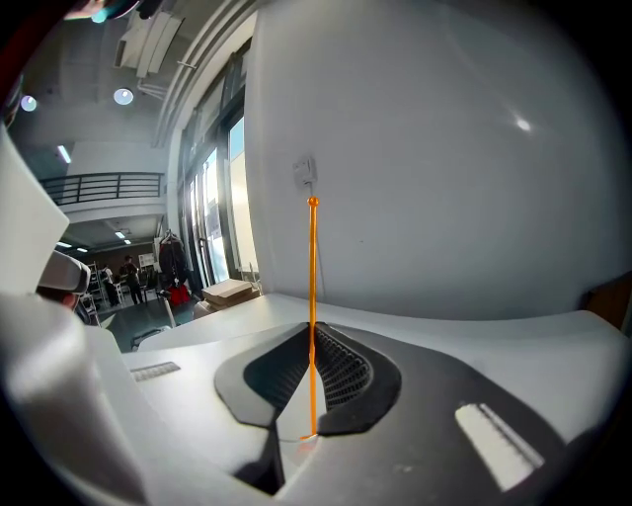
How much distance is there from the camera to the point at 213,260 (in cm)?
184.3

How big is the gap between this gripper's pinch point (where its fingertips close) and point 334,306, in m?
0.436

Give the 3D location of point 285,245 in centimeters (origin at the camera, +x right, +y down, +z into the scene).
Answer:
(-13.8, -2.6, 66.2)

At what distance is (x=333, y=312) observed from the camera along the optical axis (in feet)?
1.521

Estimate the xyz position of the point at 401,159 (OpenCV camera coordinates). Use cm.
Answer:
(24.9, -26.9, 36.5)

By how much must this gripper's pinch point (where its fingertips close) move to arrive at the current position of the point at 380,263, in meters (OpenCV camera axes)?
(0.208, -0.015, 0.341)

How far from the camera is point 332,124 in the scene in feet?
1.493

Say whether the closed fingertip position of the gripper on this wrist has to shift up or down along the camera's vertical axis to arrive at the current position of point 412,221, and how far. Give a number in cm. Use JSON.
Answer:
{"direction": "up", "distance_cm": 13.7}

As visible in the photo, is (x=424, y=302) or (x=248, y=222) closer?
(x=424, y=302)

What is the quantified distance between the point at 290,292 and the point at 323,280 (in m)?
0.199

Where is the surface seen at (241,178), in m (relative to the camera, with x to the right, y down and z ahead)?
(-0.739, -0.717, 1.297)

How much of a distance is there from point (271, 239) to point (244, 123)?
2.431 ft

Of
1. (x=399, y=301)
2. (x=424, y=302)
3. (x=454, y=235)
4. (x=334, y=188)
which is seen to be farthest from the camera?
(x=334, y=188)

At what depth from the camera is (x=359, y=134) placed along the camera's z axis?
1.359ft

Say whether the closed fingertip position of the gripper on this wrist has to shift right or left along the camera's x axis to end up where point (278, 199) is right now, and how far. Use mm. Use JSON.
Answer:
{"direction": "left", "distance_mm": 164}

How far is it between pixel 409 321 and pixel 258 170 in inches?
34.80

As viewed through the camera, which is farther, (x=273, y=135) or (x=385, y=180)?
(x=273, y=135)

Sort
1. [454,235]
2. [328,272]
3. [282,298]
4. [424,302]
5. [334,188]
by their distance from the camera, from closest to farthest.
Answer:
[454,235]
[424,302]
[334,188]
[328,272]
[282,298]

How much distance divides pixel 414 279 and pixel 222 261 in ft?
6.305

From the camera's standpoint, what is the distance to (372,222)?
445mm

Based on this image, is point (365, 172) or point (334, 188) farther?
point (334, 188)

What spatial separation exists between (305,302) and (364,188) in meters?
0.471

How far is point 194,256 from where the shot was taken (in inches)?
91.06

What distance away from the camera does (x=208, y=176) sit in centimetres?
166.7

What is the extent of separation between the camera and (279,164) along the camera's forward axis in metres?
0.613

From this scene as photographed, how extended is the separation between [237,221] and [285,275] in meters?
1.077

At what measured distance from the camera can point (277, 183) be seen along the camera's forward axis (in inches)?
25.02
